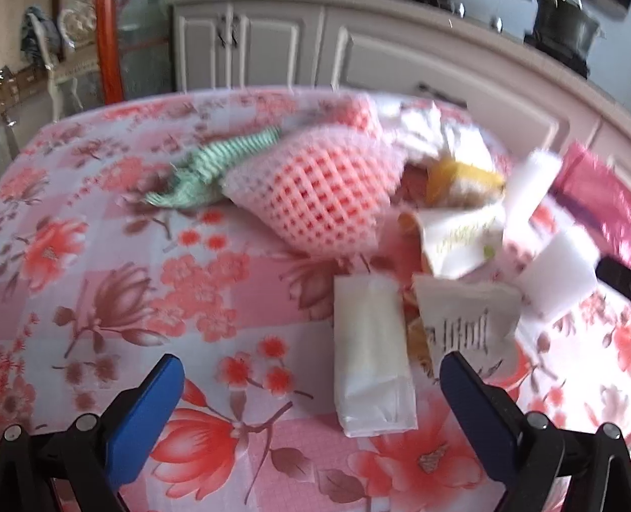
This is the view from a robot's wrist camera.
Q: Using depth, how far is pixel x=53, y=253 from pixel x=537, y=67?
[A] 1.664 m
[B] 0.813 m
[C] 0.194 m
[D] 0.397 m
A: B
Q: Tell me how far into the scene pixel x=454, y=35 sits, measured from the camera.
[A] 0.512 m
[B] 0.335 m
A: A
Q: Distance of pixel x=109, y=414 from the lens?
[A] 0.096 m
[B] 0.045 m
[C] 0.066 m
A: C
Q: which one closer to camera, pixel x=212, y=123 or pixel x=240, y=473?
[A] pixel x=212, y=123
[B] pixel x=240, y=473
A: B
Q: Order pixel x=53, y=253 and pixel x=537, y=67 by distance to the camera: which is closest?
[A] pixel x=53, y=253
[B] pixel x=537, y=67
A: A
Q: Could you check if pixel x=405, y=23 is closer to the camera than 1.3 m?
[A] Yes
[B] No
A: A
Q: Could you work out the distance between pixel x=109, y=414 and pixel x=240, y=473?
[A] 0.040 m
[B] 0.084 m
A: B
